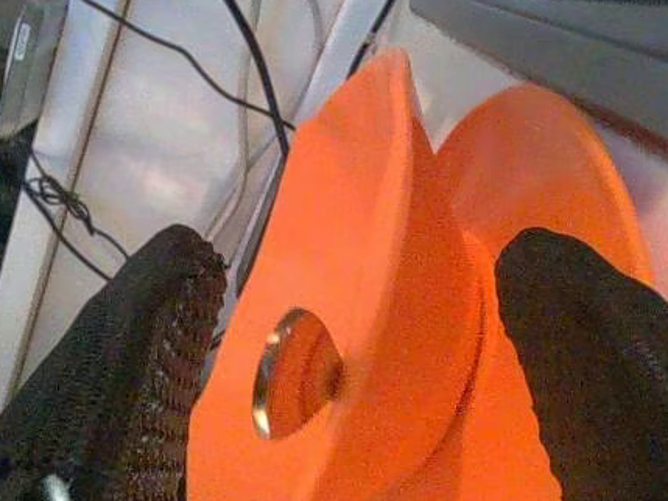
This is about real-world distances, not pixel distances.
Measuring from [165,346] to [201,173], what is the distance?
492 mm

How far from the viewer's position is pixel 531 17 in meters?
0.258

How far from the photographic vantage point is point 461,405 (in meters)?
0.188

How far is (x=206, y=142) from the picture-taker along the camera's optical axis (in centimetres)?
54.0

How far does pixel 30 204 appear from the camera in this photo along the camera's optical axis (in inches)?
21.47

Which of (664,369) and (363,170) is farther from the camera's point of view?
(363,170)

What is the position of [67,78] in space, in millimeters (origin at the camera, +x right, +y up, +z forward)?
(-218, 140, 496)

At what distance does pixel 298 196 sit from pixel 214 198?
0.291 m

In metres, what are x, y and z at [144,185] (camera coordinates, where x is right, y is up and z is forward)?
(-0.172, 0.057, 0.557)

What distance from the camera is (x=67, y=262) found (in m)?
0.590

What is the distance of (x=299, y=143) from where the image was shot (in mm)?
293

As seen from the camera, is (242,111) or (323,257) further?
(242,111)

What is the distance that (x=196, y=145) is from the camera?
21.30 inches

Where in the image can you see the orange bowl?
[346, 311]

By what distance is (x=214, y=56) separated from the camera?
0.504m

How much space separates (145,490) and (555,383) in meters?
0.056

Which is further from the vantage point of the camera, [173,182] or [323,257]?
[173,182]

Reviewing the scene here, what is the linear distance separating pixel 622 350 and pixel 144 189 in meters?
0.530
